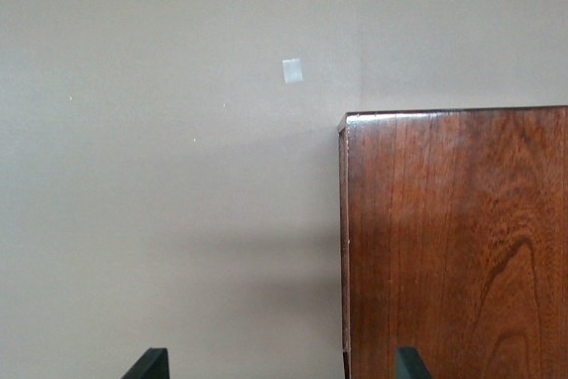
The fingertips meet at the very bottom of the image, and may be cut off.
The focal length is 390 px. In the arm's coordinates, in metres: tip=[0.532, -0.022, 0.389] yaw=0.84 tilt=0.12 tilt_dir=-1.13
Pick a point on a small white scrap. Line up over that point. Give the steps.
Small white scrap: pixel (291, 67)
Spot straight below the gripper: (312, 206)
Offset right in the image ≈ -0.025 m
Offset up in the image ≈ 0.190 m
Image right, in the arm's axes = (cos(yaw), sin(yaw)) = (cos(0.84), sin(0.84)) = (0.667, 0.745)
Image up, in the arm's axes = (-sin(yaw), cos(yaw)) = (-0.745, 0.667)
Move = offset right × image right + offset up × image up = -0.025 × (0.667, 0.745) + 0.190 × (-0.745, 0.667) = (-0.158, 0.108) m
New position = tip + move = (0.532, -0.022) + (-0.158, 0.108) = (0.374, 0.086) m
Distance to move = √((-0.158)² + 0.108²) = 0.191 m
Lined up before the move (within 0.02 m)? 0.191 ≥ 0.02, so no
